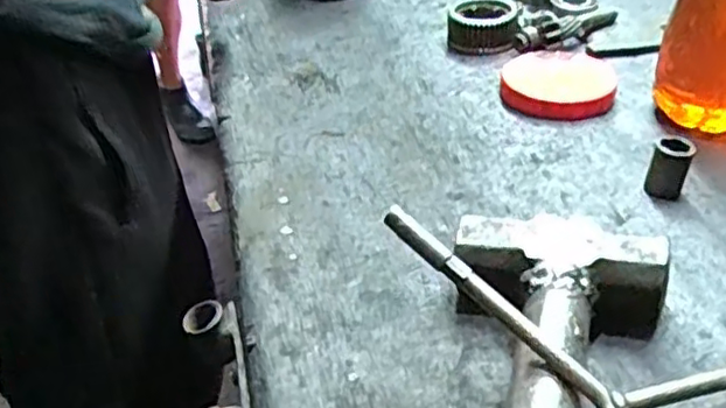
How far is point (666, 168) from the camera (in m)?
0.466
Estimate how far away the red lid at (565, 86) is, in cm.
59.8
